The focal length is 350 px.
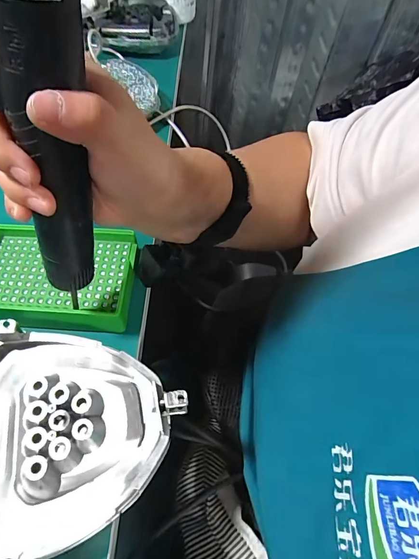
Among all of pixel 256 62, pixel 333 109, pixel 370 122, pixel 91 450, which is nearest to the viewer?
pixel 91 450

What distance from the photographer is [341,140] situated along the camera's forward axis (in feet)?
0.963

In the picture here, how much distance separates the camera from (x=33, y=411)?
20.8 centimetres

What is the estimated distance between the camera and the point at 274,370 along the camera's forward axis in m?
0.287

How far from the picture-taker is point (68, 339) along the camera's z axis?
0.250 metres

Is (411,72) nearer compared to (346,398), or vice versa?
(346,398)

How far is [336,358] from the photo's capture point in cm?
23.9

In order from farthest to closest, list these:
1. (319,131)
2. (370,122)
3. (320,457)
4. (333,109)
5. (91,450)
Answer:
(333,109) > (319,131) > (370,122) > (320,457) > (91,450)

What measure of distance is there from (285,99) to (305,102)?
0.068m

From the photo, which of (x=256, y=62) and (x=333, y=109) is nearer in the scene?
(x=333, y=109)

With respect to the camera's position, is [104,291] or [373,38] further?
[373,38]

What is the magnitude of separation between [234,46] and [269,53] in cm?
10.1

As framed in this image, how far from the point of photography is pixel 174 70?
0.598m

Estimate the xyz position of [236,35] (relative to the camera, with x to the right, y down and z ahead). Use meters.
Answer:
(0.051, -0.542, 0.796)

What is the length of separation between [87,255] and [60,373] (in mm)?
89

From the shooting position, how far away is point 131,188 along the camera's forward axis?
0.188 meters

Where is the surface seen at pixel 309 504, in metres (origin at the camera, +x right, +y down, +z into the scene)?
(0.061, 0.143, 0.234)

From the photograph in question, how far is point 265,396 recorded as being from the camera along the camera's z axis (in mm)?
292

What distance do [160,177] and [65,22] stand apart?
0.087 meters

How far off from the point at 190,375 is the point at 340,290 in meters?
0.265

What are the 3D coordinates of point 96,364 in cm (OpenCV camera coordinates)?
(-8.4, 6.2, 24.5)

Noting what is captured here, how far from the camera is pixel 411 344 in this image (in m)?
0.202

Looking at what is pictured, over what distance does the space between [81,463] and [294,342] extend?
0.168 meters
